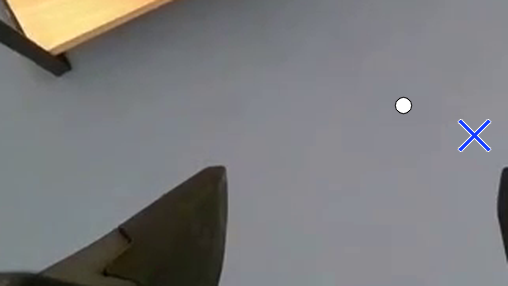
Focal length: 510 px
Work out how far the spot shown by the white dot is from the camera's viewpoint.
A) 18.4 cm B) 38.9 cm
B
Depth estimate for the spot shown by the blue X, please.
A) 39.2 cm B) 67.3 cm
A
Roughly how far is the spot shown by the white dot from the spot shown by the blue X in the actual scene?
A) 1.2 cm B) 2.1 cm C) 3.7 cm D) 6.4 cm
D
